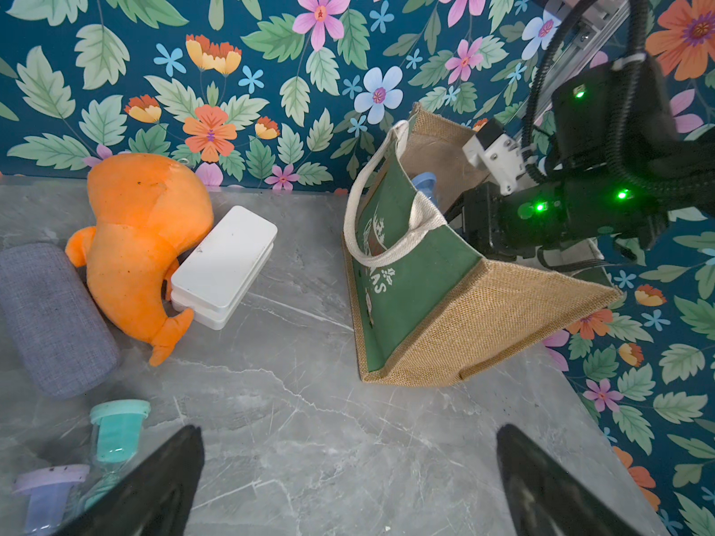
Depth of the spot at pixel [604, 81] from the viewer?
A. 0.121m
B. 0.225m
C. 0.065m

B.

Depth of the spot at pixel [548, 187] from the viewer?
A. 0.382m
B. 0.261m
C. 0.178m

B.

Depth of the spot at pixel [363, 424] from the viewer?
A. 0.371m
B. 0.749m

A.

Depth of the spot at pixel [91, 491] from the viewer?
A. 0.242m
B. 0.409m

A.

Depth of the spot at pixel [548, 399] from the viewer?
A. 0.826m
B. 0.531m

B.

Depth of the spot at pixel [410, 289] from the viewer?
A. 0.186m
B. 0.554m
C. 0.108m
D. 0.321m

D.

